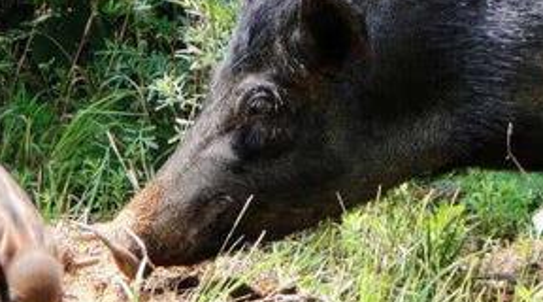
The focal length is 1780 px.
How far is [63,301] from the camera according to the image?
19.9 feet

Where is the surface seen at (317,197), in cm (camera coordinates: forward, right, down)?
(617, 16, 16)

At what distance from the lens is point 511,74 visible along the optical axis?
5788mm

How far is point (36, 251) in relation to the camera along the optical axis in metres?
5.81

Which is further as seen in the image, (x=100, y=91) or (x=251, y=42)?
(x=100, y=91)

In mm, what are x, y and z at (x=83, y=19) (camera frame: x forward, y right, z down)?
(8788, -930, -651)

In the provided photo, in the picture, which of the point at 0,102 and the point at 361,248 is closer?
the point at 361,248

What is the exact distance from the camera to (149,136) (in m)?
8.01

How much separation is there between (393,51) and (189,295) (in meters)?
1.21

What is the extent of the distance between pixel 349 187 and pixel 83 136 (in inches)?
86.0

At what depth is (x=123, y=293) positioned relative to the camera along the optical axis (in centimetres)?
640

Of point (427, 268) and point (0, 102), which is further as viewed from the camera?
point (0, 102)

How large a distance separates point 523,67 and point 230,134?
3.41 feet

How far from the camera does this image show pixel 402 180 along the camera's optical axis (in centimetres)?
615

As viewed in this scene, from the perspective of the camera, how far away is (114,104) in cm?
836

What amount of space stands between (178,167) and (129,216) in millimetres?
241

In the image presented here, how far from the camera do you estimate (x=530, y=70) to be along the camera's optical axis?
5765mm

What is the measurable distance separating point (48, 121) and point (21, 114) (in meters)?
0.13

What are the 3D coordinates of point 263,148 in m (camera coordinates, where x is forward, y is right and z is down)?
(6.13, -0.03, -0.01)

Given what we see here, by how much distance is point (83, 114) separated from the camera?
7989 millimetres

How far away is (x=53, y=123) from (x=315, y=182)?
236cm
